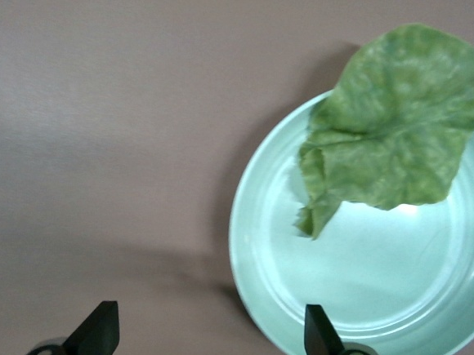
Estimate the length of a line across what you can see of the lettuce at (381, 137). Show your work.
Real size ≈ 10.0 cm
Endpoints: (319, 103), (454, 177)
Size in the image = √((454 − 319)² + (177 − 103)²) = 154 px
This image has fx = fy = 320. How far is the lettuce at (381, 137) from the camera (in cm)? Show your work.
Distance = focal length × real size ÷ size in the image = 320 × 10.0 ÷ 154 = 20.8 cm
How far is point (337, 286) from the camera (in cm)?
22.7
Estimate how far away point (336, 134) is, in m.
0.208
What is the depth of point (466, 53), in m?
0.178
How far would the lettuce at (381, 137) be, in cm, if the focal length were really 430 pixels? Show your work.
Distance = focal length × real size ÷ size in the image = 430 × 10.0 ÷ 154 = 27.9 cm
